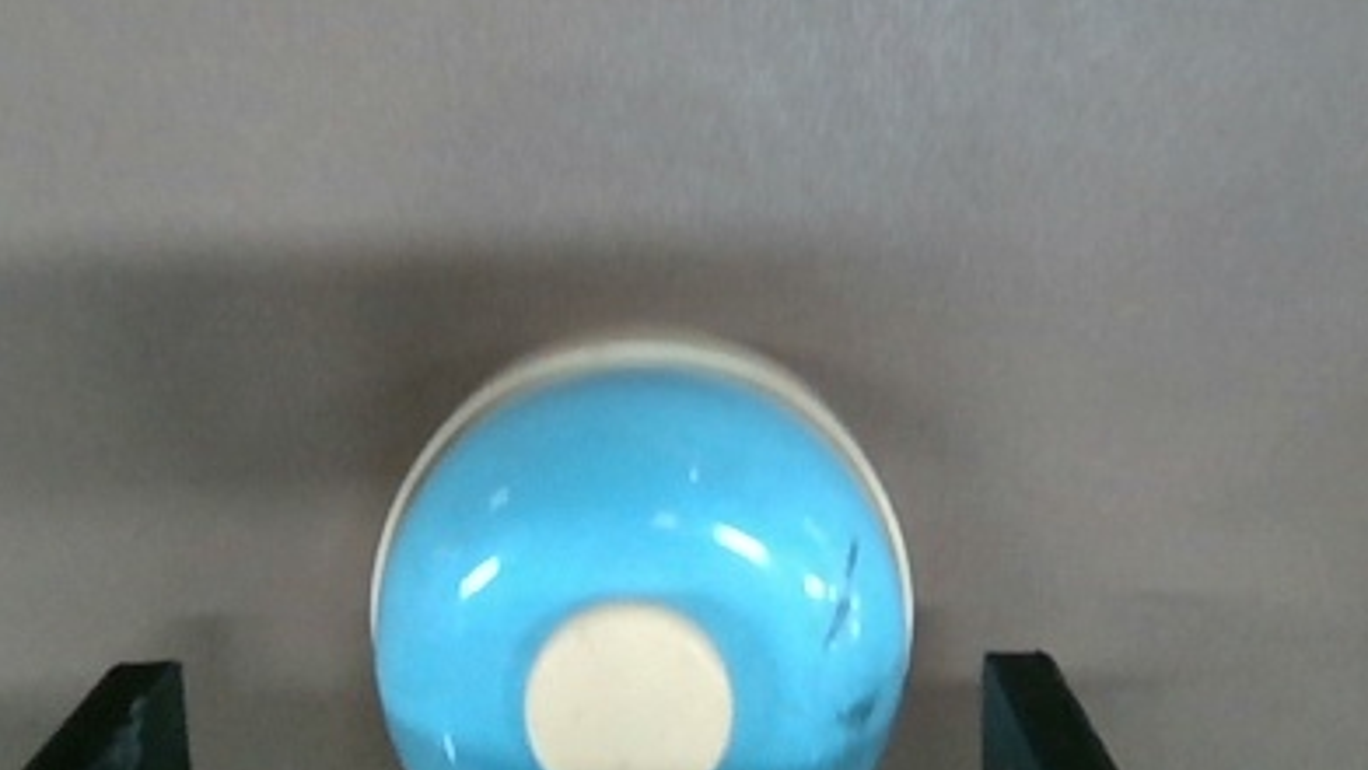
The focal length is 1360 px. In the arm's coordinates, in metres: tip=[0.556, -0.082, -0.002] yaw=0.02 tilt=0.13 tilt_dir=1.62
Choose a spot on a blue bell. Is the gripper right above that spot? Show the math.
Blue bell: at (635, 628)
Spot straight below the gripper: (583, 684)
Gap right in the picture ≈ 0.007 m
Gap up in the picture ≈ 0.016 m
Picture right, in the arm's axes = (cos(yaw), sin(yaw)) = (cos(0.02), sin(0.02)) = (1.000, 0.020)
Picture up, in the arm's axes = (-sin(yaw), cos(yaw)) = (-0.020, 1.000)
Move = gap right * picture right + gap up * picture up = 0.007 * (1.000, 0.020) + 0.016 * (-0.020, 1.000) = (0.007, 0.016) m
Goal = tip + move = (0.556, -0.082) + (0.007, 0.016) = (0.563, -0.066) m
Distance to move = sqrt(0.007^2 + 0.016^2) = 0.017 m
Lined up (within 0.02 m)? 0.017 < 0.02, so yes
